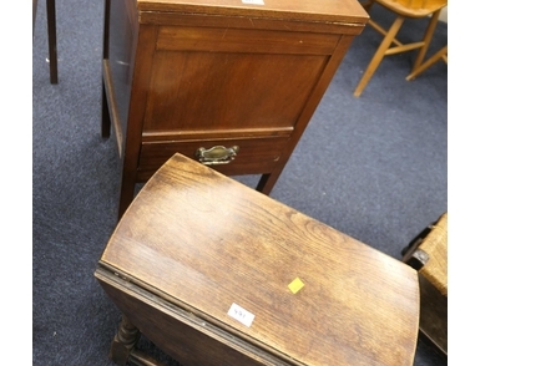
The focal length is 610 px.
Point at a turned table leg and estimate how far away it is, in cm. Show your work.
Position in the image: (124, 341)
Opposite edges: (117, 362), (129, 321)
Size in pixels = √((129 - 117)² + (362 - 321)²) = 43 px
Physical size ≈ 9.9 cm
Distance from the camera = focal length · physical size / size in pixels = 610 · 9.9 / 43 = 140.4 cm
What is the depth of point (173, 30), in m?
1.227
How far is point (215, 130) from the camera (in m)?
1.448
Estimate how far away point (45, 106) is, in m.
1.933
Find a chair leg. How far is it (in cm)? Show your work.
Position in the image: (379, 55)
Opposite edges: (354, 96), (402, 16)
Size in pixels = √((402 - 354)² + (96 - 16)²) = 93 px
Physical size ≈ 34.7 cm
Distance from the camera = focal length · physical size / size in pixels = 610 · 34.7 / 93 = 227.6 cm
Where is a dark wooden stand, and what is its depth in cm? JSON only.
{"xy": [216, 34], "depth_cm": 125.5}
